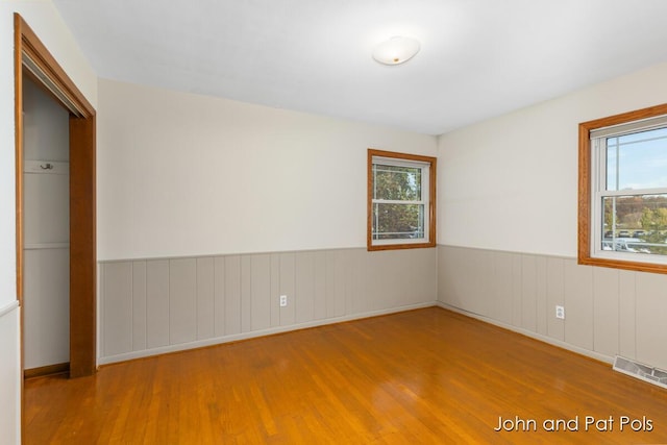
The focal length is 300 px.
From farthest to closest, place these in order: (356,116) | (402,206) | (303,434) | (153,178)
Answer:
(402,206) > (356,116) > (153,178) > (303,434)

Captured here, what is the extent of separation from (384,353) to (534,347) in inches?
58.5

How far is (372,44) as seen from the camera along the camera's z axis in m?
2.07

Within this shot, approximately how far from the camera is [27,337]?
2395 mm

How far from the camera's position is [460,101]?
3094mm

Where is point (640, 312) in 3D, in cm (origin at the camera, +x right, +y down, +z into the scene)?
(246, 72, 244)

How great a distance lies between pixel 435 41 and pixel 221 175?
218 centimetres

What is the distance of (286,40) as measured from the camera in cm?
204

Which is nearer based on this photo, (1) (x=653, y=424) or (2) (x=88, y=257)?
(1) (x=653, y=424)

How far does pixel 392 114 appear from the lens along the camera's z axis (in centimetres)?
346

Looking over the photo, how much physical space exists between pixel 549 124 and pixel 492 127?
66 cm

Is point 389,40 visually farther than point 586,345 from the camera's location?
No

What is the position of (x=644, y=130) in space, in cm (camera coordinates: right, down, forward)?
(256, -75, 251)

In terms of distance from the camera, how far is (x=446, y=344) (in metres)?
3.05

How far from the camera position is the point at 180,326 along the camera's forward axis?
287cm

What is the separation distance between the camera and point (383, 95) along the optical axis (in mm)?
2939

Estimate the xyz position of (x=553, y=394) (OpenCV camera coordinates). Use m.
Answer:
(1.57, 1.22, 2.16)

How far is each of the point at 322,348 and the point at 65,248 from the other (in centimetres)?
236

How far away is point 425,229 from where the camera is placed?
4.41 meters

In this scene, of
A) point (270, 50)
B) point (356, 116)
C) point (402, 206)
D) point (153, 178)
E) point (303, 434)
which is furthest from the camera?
point (402, 206)

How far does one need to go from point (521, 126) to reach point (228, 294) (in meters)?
3.58

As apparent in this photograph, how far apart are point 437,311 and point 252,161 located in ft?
10.0

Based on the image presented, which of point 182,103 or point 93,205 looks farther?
point 182,103
